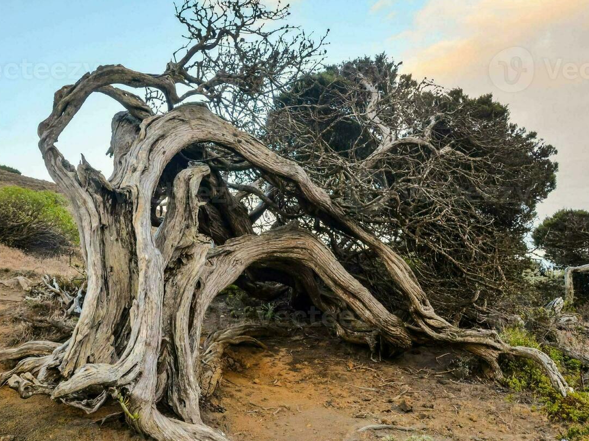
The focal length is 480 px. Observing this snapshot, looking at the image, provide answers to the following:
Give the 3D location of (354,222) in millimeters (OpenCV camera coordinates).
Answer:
(994, 21, 8140)

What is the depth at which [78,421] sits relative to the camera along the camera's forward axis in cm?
458

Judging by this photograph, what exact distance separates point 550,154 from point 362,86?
200 inches

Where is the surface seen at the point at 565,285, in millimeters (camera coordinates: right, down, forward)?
(7654, 1841, 14231)

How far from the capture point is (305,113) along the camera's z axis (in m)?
9.31

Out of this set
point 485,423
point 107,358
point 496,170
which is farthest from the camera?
point 496,170

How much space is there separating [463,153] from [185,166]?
5.64m

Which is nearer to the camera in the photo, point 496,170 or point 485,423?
point 485,423

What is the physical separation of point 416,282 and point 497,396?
1.98 metres

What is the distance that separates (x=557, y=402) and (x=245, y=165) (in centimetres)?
519

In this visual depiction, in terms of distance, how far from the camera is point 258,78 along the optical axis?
7.69 meters

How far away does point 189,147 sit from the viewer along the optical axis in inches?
284

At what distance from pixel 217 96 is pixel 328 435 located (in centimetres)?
515

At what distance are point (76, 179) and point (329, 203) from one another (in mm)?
3858

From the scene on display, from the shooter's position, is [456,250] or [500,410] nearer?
[500,410]

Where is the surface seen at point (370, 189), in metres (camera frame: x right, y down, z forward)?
(1.23, -0.51, 7.95)

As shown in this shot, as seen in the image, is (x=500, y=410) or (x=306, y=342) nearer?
(x=500, y=410)

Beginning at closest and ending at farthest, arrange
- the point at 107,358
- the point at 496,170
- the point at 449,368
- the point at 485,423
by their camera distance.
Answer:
the point at 107,358 → the point at 485,423 → the point at 449,368 → the point at 496,170

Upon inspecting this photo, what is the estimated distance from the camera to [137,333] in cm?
460

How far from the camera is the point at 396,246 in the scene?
897 centimetres

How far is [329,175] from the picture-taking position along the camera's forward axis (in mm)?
8488

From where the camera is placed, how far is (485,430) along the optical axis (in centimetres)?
574

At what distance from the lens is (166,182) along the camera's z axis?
7.30m
